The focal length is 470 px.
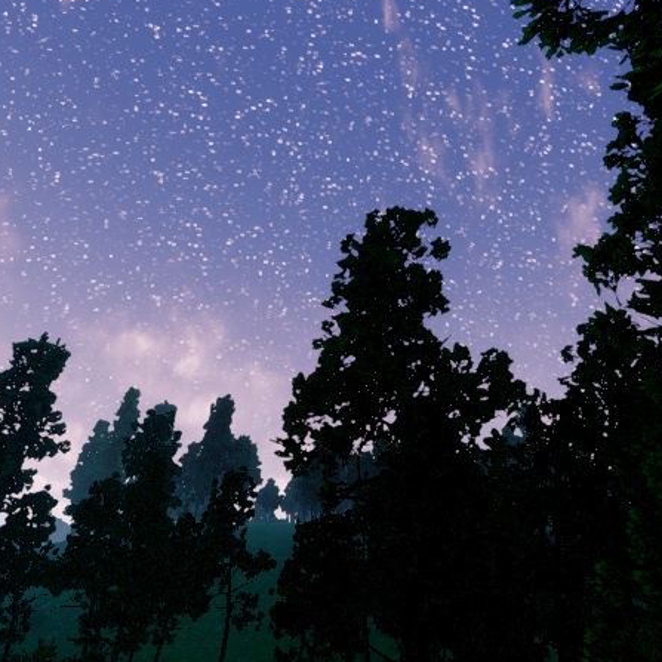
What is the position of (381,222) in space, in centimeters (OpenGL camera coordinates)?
(539, 1077, -4822)

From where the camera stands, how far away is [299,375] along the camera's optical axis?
35344mm

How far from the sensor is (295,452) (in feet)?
117

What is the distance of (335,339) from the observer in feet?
107

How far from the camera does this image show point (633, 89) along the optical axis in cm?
1700

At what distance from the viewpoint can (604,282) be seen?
11.6 meters

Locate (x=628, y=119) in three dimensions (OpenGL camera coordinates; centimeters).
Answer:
(1079, 758, -1662)

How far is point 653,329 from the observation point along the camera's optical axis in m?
10.7

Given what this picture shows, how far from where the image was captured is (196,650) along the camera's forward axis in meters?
79.1

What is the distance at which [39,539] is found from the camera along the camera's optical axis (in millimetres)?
71750

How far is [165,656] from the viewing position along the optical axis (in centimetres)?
7686
